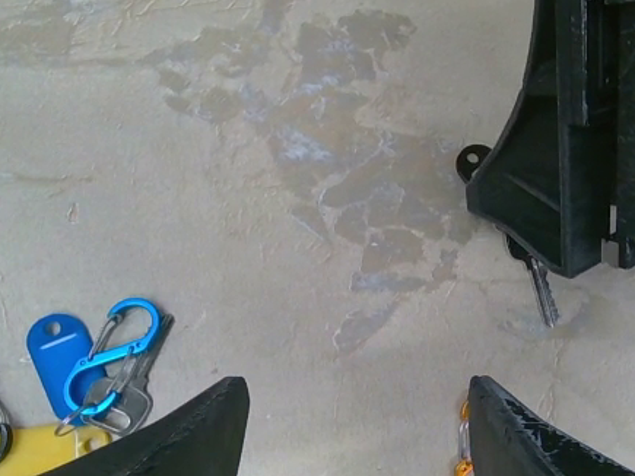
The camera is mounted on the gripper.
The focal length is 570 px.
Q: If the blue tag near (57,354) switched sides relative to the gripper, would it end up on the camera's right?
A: yes
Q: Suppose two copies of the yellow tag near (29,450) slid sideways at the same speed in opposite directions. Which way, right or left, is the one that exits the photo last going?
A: right
